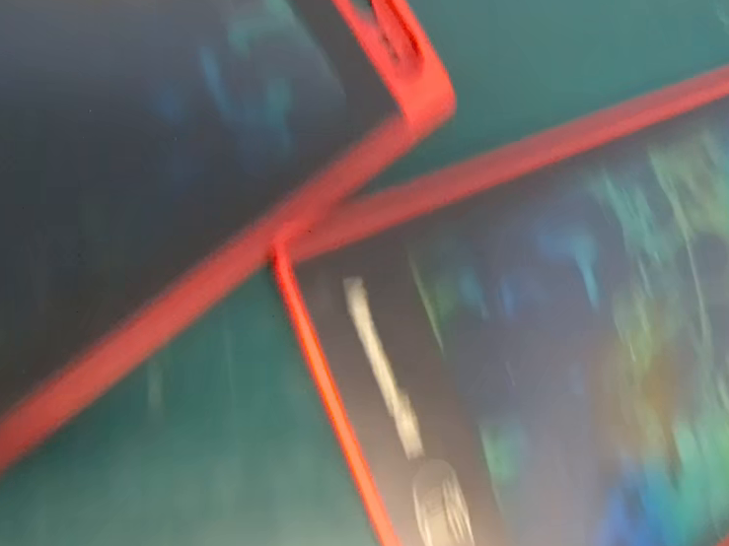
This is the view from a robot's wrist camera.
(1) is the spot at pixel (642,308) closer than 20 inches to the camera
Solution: Yes.
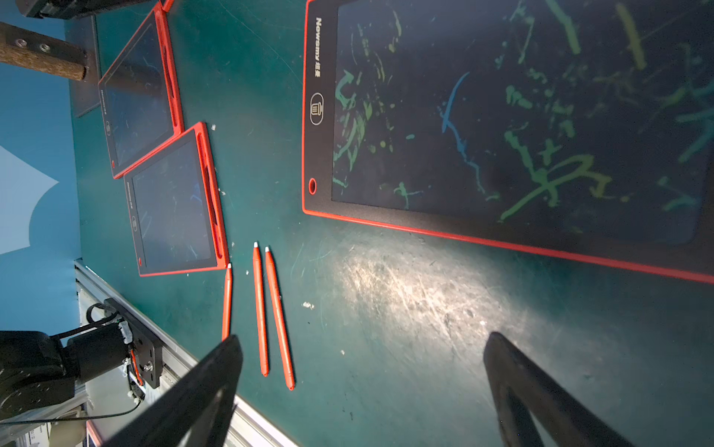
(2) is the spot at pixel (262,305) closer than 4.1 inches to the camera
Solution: No.
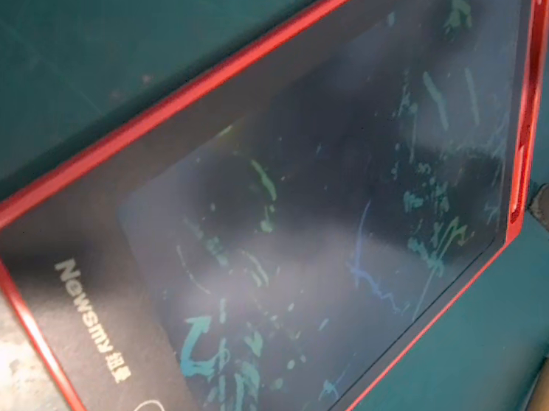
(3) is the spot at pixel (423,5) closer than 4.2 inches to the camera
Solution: No.
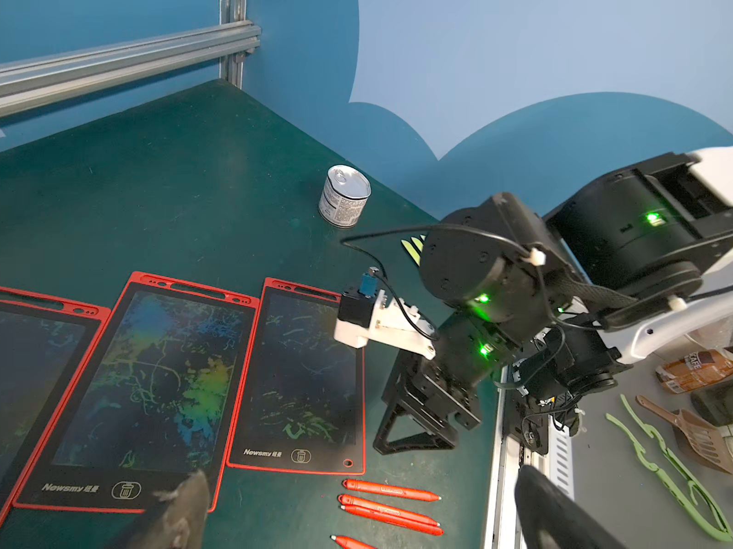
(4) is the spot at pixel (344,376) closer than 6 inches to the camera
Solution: No.
